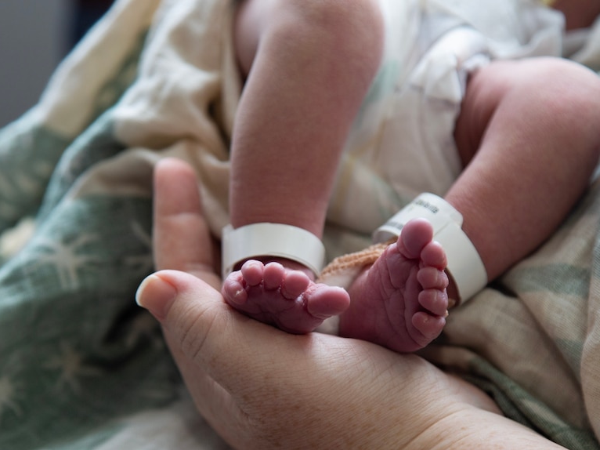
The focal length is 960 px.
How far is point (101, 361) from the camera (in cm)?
45.4
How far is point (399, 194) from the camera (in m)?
0.426
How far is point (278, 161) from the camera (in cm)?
38.0
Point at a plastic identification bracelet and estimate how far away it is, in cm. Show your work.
Location: (446, 237)
Edge pixels: (407, 205), (486, 283)
Apparent size = sqrt((486 - 407)**2 + (283 - 205)**2) = 111 px
Physical size ~ 4.4 cm
Distance = focal length * physical size / apparent size = 960 * 4.4 / 111 = 38.1 cm
